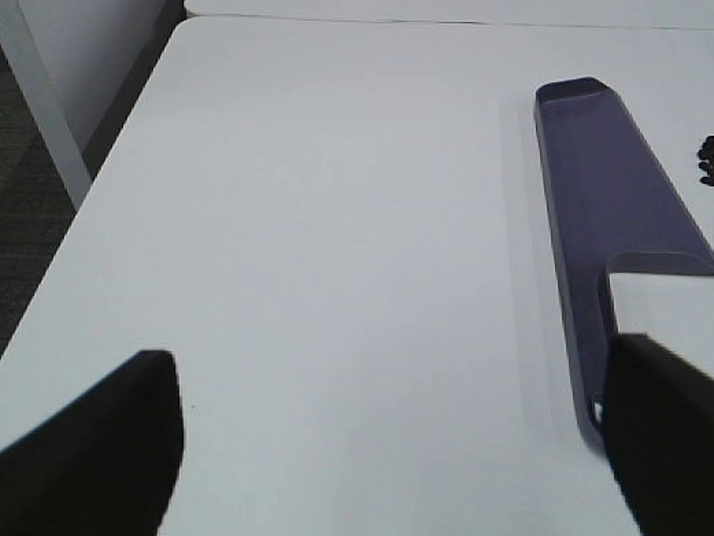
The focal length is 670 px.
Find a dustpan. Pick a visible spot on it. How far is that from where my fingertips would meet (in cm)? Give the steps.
Where the fingertips would meet: pixel (384, 389), depth ≈ 12.1 cm
Dustpan: pixel (621, 200), depth ≈ 50.2 cm
Forward = object depth − fingertip depth = 50.2 − 12.1 = 38.1 cm
Right of the fingertips ≈ 17.5 cm
Down from the fingertips ≈ -4.0 cm
Distance = √(forward² + right² + down²) = √(38.1² + 17.5² + (-4.0)²) = 42.1 cm
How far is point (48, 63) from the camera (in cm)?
55.3
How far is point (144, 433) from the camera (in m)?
0.103
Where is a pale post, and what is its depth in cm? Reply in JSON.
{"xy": [25, 65], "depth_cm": 54.2}
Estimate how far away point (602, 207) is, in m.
0.497
